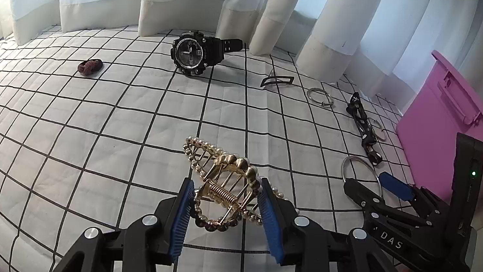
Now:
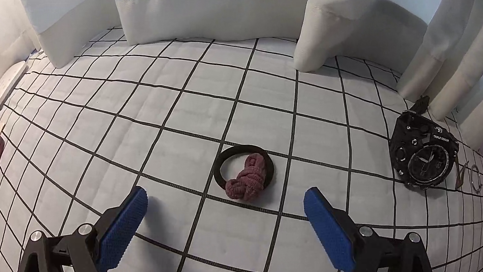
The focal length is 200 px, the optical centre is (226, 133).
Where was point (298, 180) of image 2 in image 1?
[111, 70]
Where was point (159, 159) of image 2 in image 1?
[60, 69]
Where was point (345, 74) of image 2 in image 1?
[171, 36]
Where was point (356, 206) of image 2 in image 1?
[139, 79]
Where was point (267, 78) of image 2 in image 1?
[119, 40]
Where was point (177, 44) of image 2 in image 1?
[85, 31]
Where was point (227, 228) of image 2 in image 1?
[75, 85]
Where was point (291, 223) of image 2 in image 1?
[101, 83]
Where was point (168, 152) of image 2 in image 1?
[64, 66]
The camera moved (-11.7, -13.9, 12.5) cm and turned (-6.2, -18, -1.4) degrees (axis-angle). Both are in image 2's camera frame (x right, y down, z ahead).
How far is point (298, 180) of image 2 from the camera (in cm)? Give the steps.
Same point in image 1: (111, 70)
Lens distortion: too large to triangulate
Estimated depth ≈ 11.8 cm
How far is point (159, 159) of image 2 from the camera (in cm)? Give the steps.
Same point in image 1: (60, 69)
Lens distortion: too large to triangulate
Estimated depth ≈ 12.8 cm
